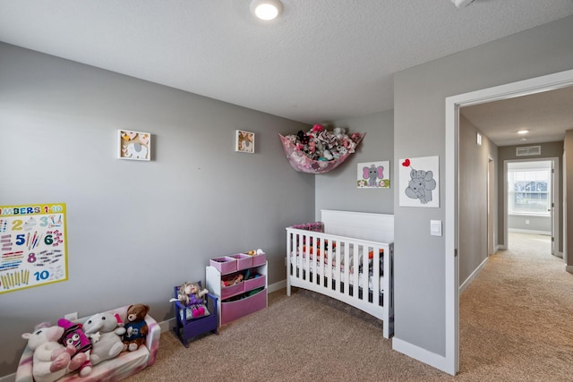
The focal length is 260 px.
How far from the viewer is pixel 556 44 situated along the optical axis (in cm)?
152

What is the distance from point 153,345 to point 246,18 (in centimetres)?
237

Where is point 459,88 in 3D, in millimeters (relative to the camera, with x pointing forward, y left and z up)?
(1860, -1240, 737)

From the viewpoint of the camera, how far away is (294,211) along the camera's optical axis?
3676 millimetres

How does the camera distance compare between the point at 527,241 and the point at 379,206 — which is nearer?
the point at 379,206

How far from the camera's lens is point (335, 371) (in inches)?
75.0

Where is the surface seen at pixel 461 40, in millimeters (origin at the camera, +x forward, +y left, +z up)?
(1719, -1158, 995)

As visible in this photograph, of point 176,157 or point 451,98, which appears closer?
point 451,98

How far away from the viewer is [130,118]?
2.27 m

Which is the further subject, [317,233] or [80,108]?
[317,233]

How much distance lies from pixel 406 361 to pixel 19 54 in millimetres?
3590

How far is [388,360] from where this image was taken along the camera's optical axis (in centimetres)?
204

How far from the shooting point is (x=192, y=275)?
105 inches

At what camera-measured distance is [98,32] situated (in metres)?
1.63

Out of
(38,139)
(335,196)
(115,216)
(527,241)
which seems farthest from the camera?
(527,241)

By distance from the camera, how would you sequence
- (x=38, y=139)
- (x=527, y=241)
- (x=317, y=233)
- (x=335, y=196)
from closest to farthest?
(x=38, y=139)
(x=317, y=233)
(x=335, y=196)
(x=527, y=241)

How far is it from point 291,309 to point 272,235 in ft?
3.08

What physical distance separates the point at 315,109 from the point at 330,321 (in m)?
2.41

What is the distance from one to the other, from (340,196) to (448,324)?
81.5 inches

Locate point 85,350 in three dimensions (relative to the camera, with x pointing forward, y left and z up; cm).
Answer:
(177, 137, -109)

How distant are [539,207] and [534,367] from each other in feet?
25.4

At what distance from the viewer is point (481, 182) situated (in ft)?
13.8

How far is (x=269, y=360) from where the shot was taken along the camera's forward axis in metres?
2.03
